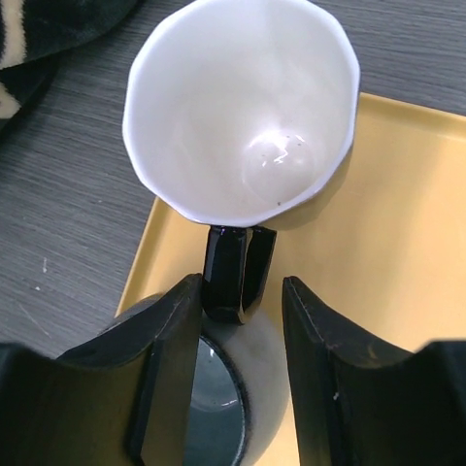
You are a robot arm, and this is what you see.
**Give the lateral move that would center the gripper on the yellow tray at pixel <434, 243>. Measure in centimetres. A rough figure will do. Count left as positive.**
-11

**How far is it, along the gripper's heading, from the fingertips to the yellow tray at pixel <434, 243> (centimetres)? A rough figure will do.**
5

